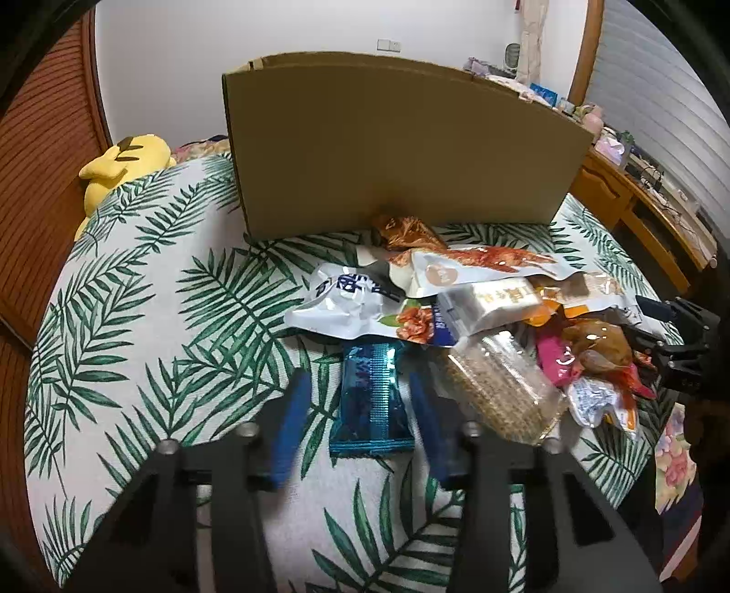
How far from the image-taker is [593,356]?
0.418ft

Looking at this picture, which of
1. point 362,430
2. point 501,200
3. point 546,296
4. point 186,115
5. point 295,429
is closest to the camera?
point 295,429

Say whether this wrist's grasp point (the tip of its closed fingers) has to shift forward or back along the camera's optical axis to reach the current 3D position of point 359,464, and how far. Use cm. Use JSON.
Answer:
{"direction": "back", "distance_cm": 1.8}

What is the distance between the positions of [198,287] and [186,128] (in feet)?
6.33

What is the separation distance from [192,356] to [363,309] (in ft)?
0.32

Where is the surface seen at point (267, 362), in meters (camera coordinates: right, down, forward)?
(-0.050, 0.031, 0.139)

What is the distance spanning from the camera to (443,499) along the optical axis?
0.10 m

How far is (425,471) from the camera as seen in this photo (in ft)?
0.37

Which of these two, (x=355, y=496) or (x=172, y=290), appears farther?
(x=172, y=290)

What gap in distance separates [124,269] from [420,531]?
26.4 cm

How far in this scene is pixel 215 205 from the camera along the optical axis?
8.62 inches

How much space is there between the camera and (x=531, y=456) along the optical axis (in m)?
0.07

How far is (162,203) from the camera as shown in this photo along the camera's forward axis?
0.726 feet

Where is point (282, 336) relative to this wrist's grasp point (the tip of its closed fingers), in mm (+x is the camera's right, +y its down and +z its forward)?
(-44, -16, 18)

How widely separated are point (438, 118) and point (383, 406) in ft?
0.54

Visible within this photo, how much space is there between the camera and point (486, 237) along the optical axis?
8.82 inches

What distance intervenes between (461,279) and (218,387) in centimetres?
14.3

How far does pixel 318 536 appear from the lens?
8.9 cm

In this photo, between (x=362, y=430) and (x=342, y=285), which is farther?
(x=342, y=285)

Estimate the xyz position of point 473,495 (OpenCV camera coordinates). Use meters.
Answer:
(0.026, 0.045, 0.051)

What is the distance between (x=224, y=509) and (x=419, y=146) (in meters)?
0.20

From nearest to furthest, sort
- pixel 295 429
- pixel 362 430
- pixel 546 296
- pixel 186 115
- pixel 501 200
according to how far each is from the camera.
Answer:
pixel 295 429
pixel 362 430
pixel 546 296
pixel 501 200
pixel 186 115

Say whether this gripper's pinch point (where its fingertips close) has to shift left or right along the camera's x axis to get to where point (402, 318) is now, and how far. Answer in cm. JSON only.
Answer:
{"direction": "right", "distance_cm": 1.9}

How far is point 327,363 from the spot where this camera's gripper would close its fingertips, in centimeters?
2.2

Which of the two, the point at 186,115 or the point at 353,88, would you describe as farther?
the point at 186,115

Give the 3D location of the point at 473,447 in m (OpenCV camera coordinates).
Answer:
(0.032, 0.042, 0.069)

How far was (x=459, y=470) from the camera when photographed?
6.4 cm
